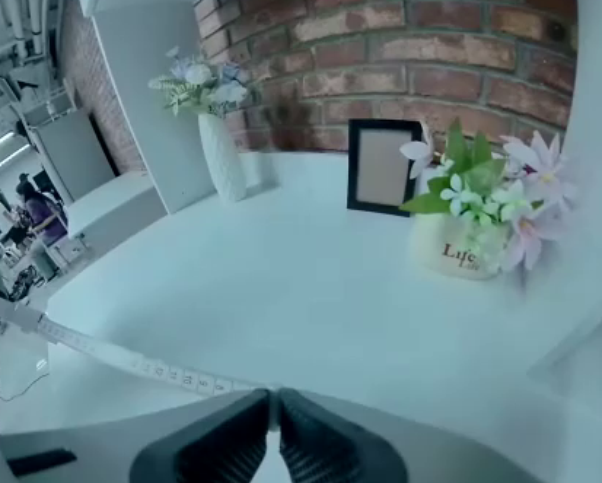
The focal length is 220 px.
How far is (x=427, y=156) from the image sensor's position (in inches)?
10.38

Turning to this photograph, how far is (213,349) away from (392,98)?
48.1cm

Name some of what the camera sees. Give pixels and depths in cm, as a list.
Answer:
- flower pot (459,242): 22.3 cm

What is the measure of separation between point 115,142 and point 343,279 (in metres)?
2.17

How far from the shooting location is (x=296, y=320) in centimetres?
22.0

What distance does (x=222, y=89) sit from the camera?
13.73 inches

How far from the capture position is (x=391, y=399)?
0.474 ft

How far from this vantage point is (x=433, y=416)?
0.13 metres

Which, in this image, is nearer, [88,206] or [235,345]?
[235,345]

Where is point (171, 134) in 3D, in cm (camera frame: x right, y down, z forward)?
(-29.2, -26.0, 45.2)

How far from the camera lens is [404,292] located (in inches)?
9.35

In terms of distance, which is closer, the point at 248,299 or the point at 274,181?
the point at 248,299

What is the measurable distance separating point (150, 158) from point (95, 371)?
1.461 feet

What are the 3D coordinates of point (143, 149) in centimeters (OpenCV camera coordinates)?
(-33.8, -21.8, 41.2)

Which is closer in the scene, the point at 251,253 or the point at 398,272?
the point at 398,272

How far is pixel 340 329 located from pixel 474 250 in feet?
0.56

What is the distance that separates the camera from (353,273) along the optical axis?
0.887 ft

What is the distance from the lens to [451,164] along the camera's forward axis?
0.638ft
